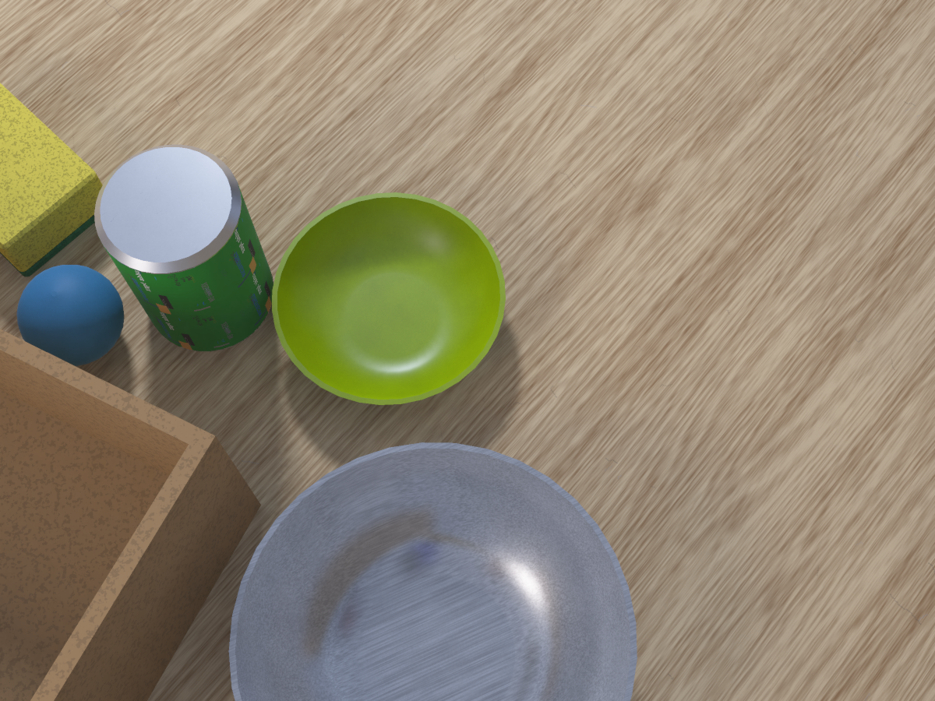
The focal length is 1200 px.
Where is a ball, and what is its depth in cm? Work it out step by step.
Pixel: (71, 313)
Opposite edges: (25, 288), (119, 335)
Size in the image = sqrt((119 - 25)^2 + (335 - 288)^2) = 105 px
Real size: about 5.5 cm
Depth = focal length * real size / size in the image = 1200 * 5.5 / 105 = 62.9 cm
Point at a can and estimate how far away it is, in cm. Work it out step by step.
Pixel: (186, 246)
Opposite edges: (126, 279), (250, 216)
Size in the image = sqrt((250 - 126)^2 + (279 - 216)^2) = 139 px
Real size: about 7.0 cm
Depth = focal length * real size / size in the image = 1200 * 7.0 / 139 = 60.4 cm
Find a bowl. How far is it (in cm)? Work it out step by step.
Pixel: (388, 298)
Opposite edges: (272, 298), (505, 298)
Size in the image = 505 - 272 = 233 px
Real size: about 13.0 cm
Depth = focal length * real size / size in the image = 1200 * 13.0 / 233 = 67.0 cm
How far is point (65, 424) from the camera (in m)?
0.672
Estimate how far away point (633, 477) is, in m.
0.659
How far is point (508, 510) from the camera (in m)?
0.622
